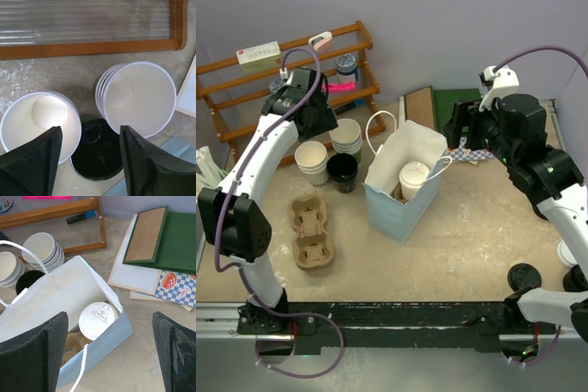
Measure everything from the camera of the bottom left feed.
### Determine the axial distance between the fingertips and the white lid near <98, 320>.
12.3 cm forward.

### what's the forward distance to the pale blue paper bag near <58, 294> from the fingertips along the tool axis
About 13.5 cm, forward only.

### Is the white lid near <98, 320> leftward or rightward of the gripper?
Left, judging by the image.

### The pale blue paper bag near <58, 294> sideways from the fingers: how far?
It's 10.1 cm to the left.

